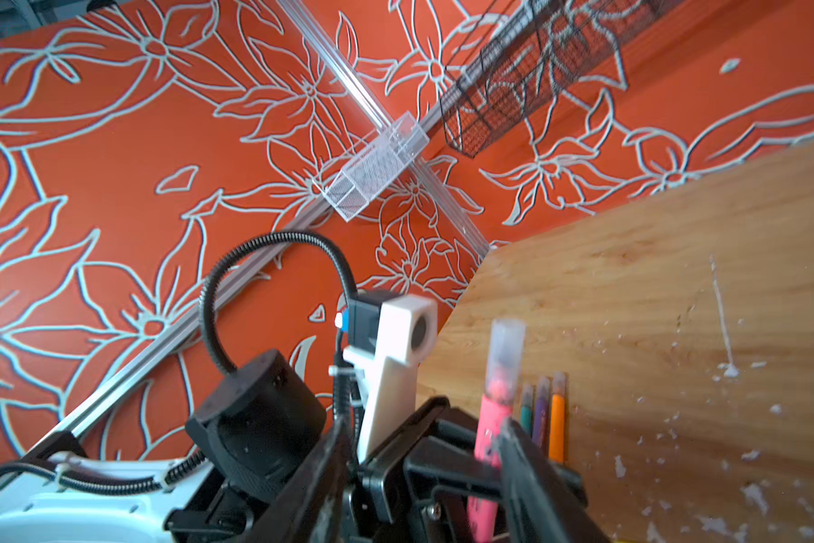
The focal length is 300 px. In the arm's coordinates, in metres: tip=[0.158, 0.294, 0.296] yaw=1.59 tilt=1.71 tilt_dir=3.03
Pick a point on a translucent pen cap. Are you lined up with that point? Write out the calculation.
Translucent pen cap: pixel (508, 329)
Spot straight below the gripper: below the picture
Error right in the picture ≈ 0.035 m
Error up in the picture ≈ 0.048 m
Picture right, in the arm's axes = (cos(yaw), sin(yaw)) = (cos(1.59), sin(1.59)) = (-0.019, 1.000)
Picture up, in the arm's axes = (-sin(yaw), cos(yaw)) = (-1.000, -0.019)
Move = error right × picture right + error up × picture up = 0.035 × (-0.019, 1.000) + 0.048 × (-1.000, -0.019) = (-0.049, 0.034) m
Target = tip + move = (0.158, 0.294) + (-0.049, 0.034) = (0.109, 0.328) m
Length of the move = √((-0.049)² + 0.034²) = 0.060 m
Lined up (within 0.02 m)? 0.060 ≥ 0.02, so no
